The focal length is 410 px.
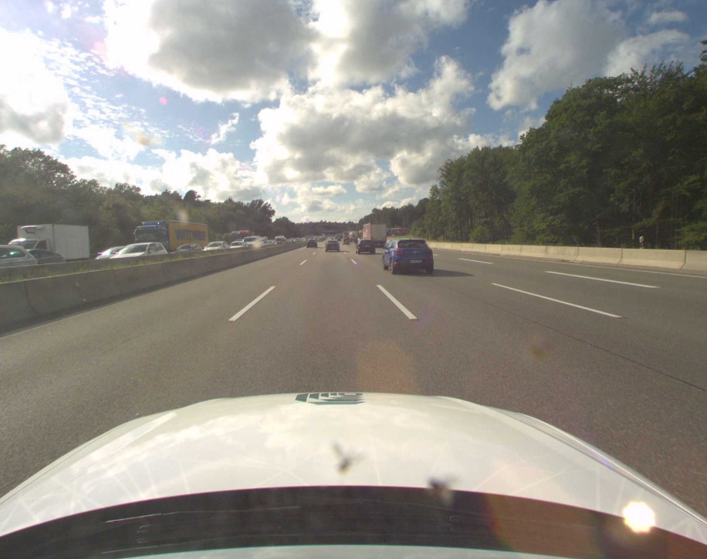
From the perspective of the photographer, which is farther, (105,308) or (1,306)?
(105,308)

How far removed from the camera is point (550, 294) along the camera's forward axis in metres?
11.1

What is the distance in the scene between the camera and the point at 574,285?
13.0m

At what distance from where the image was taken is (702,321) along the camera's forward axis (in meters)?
7.54

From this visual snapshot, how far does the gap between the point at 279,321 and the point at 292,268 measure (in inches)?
582

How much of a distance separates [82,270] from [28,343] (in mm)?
5030

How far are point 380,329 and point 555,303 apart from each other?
187 inches

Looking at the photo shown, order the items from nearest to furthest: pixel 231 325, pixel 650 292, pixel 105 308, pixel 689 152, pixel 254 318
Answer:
pixel 231 325, pixel 254 318, pixel 105 308, pixel 650 292, pixel 689 152

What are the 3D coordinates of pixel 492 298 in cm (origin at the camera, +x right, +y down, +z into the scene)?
(332, 43, 1038)

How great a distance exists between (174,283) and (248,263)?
12.2 m

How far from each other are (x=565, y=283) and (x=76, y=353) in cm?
1321

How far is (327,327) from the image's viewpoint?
7.24 m

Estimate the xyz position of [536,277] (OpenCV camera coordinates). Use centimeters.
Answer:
(648, -12, 1536)

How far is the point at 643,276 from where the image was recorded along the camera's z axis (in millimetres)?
15267

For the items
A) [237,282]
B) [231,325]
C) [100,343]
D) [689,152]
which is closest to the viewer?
[100,343]

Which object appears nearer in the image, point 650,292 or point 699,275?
point 650,292

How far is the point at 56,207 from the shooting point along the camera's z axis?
49912 millimetres

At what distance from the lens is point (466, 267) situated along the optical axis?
2125cm

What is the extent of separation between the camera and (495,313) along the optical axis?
27.2ft

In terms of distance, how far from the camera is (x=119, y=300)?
10.8 meters

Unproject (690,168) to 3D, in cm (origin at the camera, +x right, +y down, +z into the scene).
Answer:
(3563, -1181, 4555)

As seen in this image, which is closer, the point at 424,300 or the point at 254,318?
the point at 254,318

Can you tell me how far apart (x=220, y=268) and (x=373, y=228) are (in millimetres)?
43571
